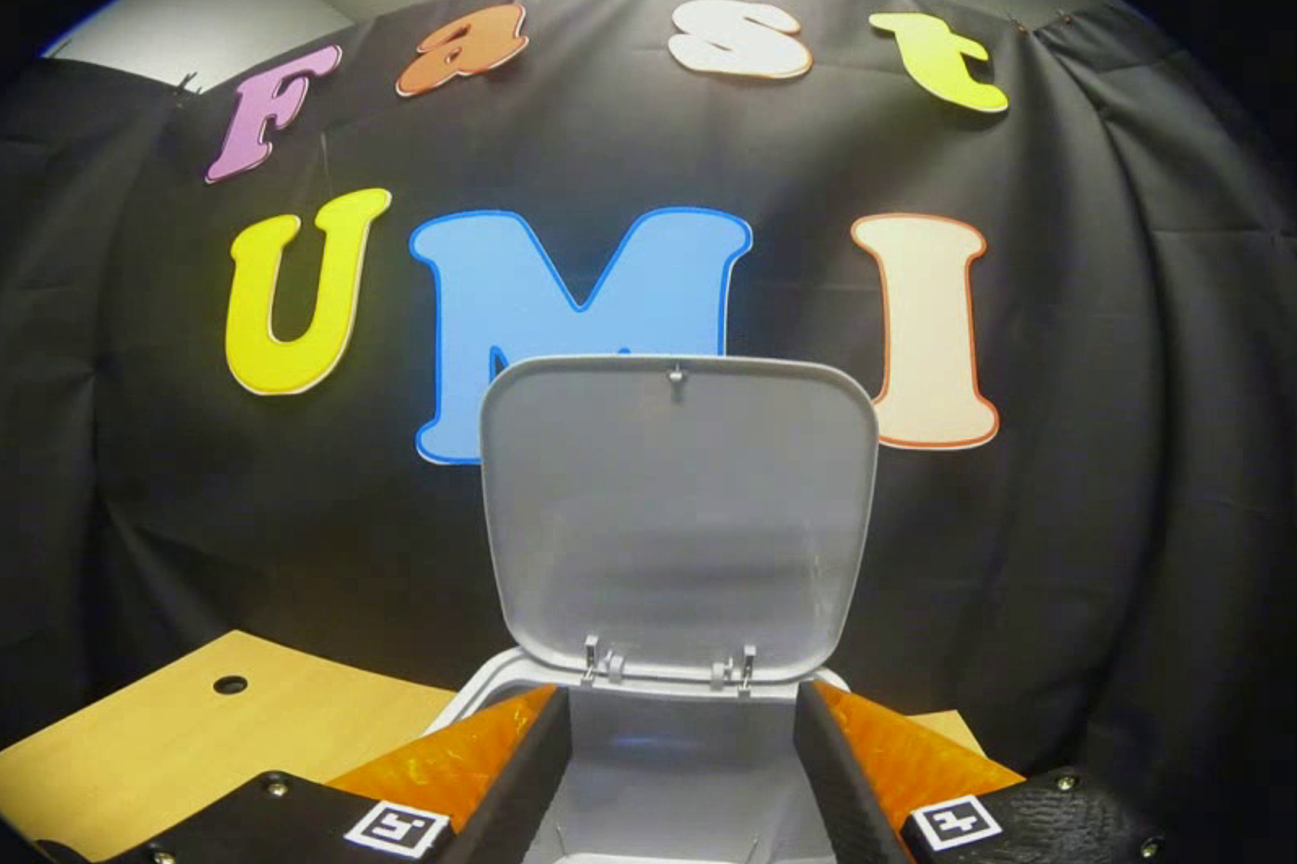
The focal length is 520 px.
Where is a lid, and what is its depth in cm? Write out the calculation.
Location: (677, 471)
Opposite edges: (487, 513), (866, 521)
Size in pixels = sqrt((866 - 487)^2 + (521 - 513)^2) = 379 px
Real size ≈ 20.1 cm
Distance from the camera = focal length * real size / size in pixels = 520 * 20.1 / 379 = 27.6 cm
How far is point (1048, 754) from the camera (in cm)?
57.5
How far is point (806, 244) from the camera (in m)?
0.477
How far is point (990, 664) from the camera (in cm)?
55.8
